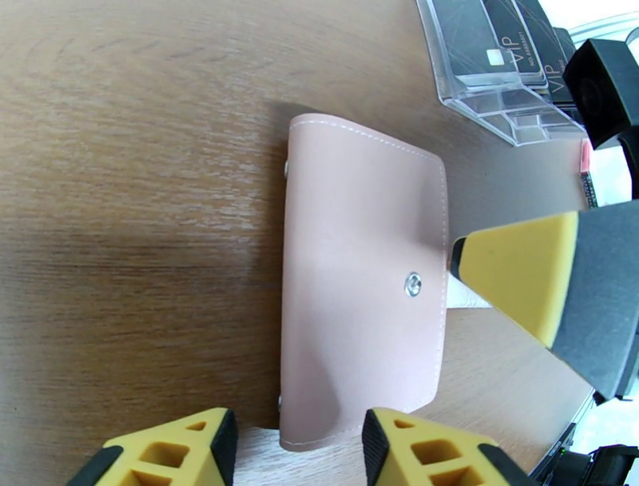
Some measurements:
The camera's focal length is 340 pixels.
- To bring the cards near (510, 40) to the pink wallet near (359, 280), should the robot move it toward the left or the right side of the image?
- Left.
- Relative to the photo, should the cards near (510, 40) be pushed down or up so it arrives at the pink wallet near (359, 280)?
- Down.
